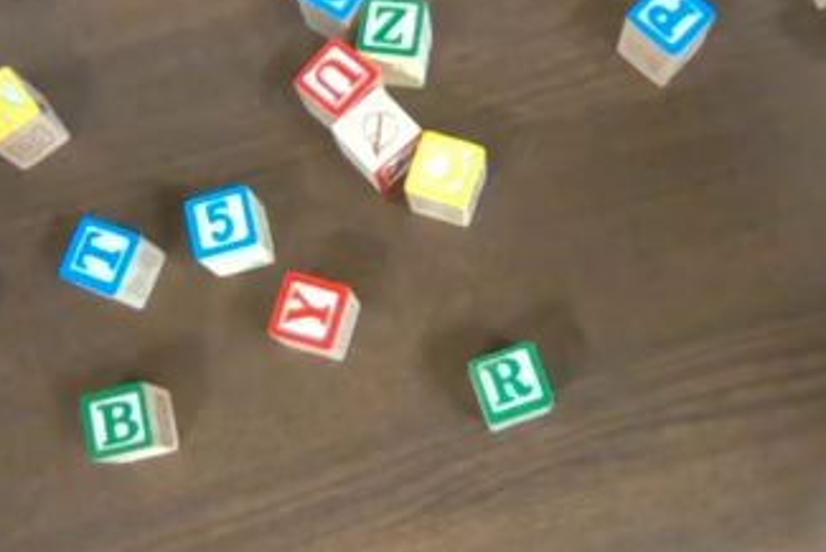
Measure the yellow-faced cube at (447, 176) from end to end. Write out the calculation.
Real size ≈ 3.7 cm
Endpoints: (433, 218), (459, 141)
Size in the image = √((459 - 433)² + (218 - 141)²) = 81 px
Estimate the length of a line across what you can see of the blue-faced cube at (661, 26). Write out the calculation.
Real size ≈ 3.3 cm
Endpoints: (639, 6), (692, 54)
Size in the image = √((692 - 639)² + (54 - 6)²) = 72 px
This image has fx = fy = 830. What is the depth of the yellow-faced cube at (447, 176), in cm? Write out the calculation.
Distance = focal length × real size / size in the image = 830 × 3.7 / 81 = 37.9 cm
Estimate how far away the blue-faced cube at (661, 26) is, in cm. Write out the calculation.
Distance = focal length × real size / size in the image = 830 × 3.3 / 72 = 38.0 cm
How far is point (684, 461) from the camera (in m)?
0.381
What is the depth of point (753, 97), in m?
0.404
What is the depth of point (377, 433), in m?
0.390
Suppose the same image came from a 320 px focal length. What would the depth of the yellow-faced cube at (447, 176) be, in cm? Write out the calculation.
Distance = focal length × real size / size in the image = 320 × 3.7 / 81 = 14.6 cm
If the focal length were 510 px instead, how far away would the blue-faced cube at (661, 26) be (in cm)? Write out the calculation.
Distance = focal length × real size / size in the image = 510 × 3.3 / 72 = 23.4 cm
